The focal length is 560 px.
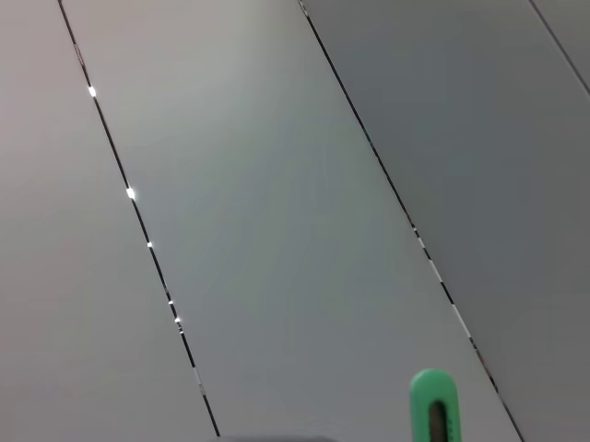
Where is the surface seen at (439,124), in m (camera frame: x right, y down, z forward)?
(0.193, -0.136, 0.783)

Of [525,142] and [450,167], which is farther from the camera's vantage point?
[450,167]

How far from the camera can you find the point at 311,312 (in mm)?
839

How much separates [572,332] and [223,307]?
461 millimetres

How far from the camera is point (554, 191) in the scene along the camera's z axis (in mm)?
634

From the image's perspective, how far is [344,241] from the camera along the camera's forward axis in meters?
0.890

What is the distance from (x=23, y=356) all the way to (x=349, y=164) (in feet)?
1.843

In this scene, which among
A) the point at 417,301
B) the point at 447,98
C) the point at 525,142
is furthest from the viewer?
the point at 417,301

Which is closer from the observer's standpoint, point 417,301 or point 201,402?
point 201,402

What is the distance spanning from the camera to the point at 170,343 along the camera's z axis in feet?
2.576

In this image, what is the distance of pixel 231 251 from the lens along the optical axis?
2.785 feet

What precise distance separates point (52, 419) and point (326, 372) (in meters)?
0.369

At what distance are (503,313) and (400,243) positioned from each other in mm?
197

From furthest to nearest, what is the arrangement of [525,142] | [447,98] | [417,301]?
[417,301], [447,98], [525,142]

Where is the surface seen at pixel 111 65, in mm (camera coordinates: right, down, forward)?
(-310, -255, 918)

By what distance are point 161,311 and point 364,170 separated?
401 millimetres

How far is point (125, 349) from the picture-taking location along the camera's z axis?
770mm

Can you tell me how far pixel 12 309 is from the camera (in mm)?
758

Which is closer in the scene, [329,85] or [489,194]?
[489,194]

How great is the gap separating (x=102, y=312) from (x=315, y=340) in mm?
304

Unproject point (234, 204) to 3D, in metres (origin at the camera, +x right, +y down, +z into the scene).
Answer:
(-0.105, -0.027, 0.877)

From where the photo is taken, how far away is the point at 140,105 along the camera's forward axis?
90.4cm

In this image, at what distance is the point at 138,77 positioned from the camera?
920 mm
